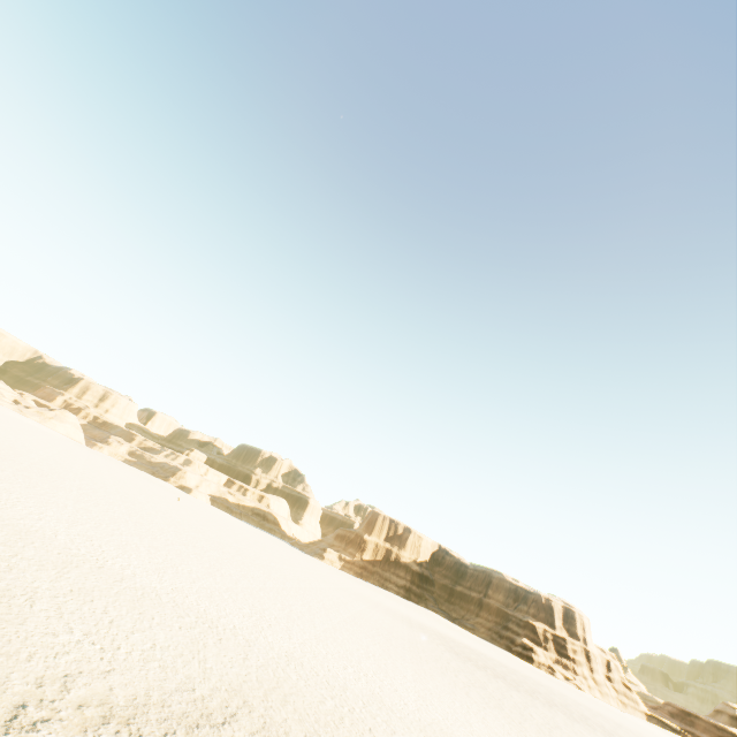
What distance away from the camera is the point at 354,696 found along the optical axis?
29.1ft

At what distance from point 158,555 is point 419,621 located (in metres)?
43.4

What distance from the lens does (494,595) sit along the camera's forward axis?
79.0 metres

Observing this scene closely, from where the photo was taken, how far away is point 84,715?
13.6 ft

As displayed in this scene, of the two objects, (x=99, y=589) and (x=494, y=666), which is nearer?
(x=99, y=589)

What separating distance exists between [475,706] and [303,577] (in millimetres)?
20047

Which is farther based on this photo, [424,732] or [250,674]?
[424,732]

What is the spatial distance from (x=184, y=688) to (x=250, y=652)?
10.5 feet

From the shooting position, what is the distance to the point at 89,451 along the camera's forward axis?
7062 centimetres

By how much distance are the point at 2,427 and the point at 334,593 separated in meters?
34.7

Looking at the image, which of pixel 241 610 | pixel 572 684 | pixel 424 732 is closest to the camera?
pixel 424 732

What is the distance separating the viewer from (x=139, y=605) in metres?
8.09

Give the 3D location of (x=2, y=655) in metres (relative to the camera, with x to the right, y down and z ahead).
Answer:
(-4.43, 3.48, 4.47)

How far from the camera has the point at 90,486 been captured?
23.5 metres

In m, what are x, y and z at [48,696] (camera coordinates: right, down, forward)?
(-3.62, 3.72, 4.18)

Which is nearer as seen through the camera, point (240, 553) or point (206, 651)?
point (206, 651)

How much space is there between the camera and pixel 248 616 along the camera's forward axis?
11273 mm

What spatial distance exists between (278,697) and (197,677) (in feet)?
5.50

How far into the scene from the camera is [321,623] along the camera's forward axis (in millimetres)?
15602

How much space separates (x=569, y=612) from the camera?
7475 centimetres

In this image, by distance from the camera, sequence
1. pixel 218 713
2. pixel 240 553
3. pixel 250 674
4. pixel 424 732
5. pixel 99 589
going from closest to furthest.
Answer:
pixel 218 713 < pixel 250 674 < pixel 99 589 < pixel 424 732 < pixel 240 553

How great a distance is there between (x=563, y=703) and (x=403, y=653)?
24.7 m

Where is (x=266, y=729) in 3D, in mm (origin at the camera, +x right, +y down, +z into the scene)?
(-1557, 5515, 5629)
